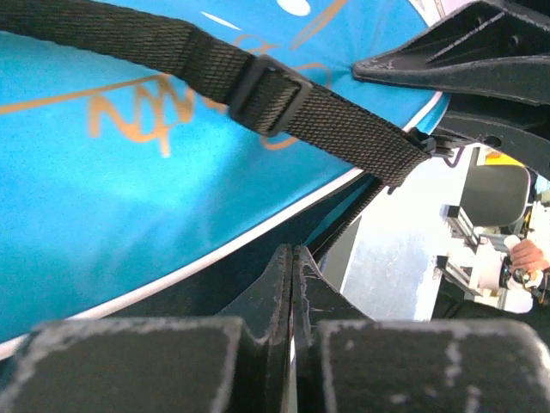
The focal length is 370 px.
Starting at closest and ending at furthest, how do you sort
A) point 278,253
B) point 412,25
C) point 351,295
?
point 278,253 → point 412,25 → point 351,295

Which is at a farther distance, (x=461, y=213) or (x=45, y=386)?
(x=461, y=213)

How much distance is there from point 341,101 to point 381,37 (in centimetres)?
11.0

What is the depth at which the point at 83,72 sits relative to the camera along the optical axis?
15.4 cm

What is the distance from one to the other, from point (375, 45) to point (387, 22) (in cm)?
2.1

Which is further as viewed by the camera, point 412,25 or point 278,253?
point 412,25

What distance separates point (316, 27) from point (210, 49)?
0.101 metres

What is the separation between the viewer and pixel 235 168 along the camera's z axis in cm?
17.1

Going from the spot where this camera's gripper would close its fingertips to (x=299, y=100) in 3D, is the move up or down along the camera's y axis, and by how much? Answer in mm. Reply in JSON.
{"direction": "up", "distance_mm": 58}

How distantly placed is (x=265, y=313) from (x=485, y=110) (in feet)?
0.541

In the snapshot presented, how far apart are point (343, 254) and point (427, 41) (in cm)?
33.7

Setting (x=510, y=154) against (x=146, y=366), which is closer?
(x=146, y=366)

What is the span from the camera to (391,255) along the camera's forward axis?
625 mm

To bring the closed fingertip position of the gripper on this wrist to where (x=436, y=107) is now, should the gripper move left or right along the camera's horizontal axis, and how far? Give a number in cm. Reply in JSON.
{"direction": "right", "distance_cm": 7.4}

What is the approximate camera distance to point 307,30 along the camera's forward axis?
0.212 m

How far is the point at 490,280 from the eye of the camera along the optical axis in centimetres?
95.5

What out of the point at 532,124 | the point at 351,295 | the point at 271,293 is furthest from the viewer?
the point at 351,295

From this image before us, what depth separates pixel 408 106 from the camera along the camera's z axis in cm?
18.0

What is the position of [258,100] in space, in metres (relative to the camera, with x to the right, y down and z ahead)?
(-0.006, -0.040, 0.140)

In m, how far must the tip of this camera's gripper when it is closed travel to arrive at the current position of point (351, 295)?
0.414

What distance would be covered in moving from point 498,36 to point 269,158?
0.134 metres

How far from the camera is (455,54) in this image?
0.187m

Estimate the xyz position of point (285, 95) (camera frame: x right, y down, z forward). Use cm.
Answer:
(0.4, -4.1, 13.7)

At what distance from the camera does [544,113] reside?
17.1 centimetres

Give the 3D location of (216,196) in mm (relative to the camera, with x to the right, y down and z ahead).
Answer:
(-25, -4, 162)

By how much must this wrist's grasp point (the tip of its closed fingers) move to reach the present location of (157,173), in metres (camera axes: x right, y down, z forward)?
(-0.058, -0.033, 0.013)

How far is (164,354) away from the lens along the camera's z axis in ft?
0.108
